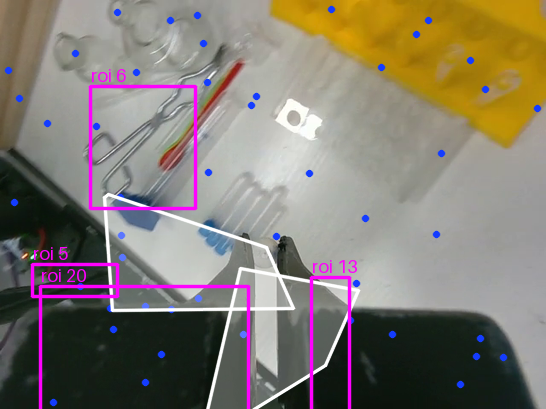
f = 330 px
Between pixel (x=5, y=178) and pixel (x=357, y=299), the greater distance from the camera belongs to pixel (x=5, y=178).
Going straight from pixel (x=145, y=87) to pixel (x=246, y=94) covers 12.6 cm.
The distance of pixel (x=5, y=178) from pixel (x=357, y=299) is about 49.1 cm.
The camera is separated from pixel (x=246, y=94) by 33.0 cm.
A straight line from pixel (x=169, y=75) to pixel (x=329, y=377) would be 38.3 cm long.
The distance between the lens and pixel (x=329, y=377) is 3.1 cm.
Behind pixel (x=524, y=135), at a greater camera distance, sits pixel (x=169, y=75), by 10.9 cm.
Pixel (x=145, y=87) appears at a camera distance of 37.3 cm.
